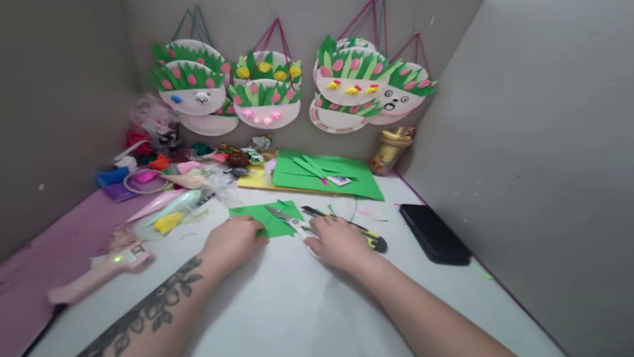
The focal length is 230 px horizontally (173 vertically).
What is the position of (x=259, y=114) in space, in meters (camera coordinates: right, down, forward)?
(-0.149, -0.219, 0.560)

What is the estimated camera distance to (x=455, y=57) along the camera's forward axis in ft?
1.786

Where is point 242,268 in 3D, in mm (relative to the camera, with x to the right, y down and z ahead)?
(-110, 172, 363)

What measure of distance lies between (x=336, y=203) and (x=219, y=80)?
484 mm

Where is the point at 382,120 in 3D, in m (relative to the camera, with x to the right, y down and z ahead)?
(0.187, -0.219, 0.651)

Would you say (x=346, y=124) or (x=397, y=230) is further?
(x=346, y=124)

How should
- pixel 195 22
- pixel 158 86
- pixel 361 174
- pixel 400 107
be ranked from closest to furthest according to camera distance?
pixel 195 22, pixel 158 86, pixel 400 107, pixel 361 174

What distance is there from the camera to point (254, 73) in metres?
0.510

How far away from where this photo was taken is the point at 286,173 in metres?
0.622

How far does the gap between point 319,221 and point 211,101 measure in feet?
1.469

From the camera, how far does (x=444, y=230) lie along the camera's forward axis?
1.877ft

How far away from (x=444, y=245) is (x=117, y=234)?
0.601 metres

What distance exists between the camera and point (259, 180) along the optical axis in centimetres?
58.5

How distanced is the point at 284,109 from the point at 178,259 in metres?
0.469

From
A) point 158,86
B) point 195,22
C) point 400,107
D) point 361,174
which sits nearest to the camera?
point 195,22

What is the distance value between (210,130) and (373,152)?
19.91 inches

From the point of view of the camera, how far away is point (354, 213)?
56.8cm

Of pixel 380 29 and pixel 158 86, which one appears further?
pixel 158 86

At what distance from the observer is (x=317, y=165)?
66.4 cm

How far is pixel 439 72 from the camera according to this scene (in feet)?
1.895

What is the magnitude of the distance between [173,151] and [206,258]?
0.478m

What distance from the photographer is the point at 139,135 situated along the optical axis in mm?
522
